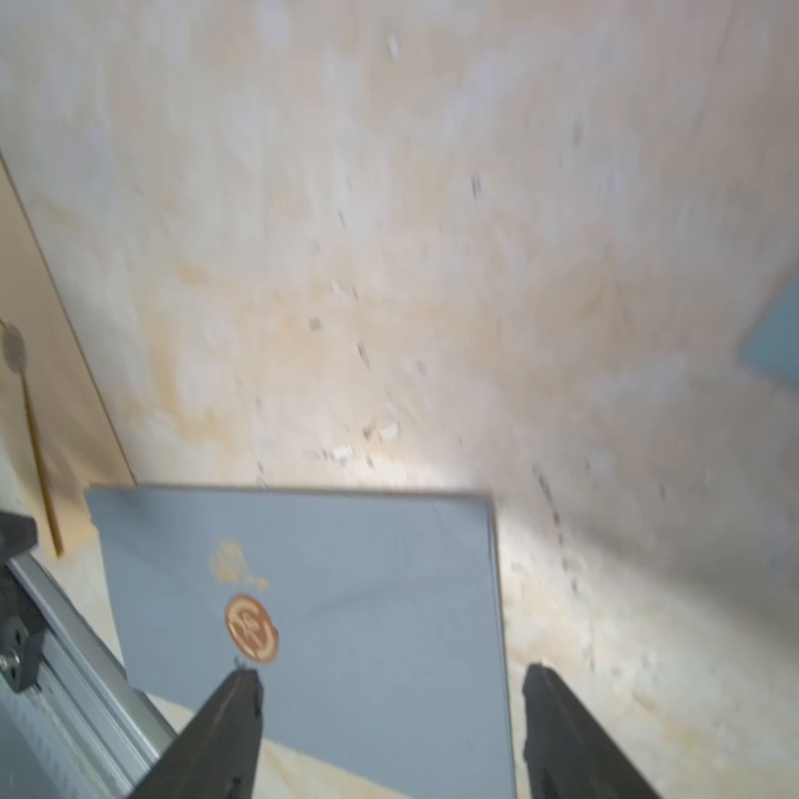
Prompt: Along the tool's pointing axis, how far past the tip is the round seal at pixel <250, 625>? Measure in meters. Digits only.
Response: 0.075

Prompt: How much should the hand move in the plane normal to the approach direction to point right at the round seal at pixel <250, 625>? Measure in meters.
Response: left: 0.064 / down: 0.073

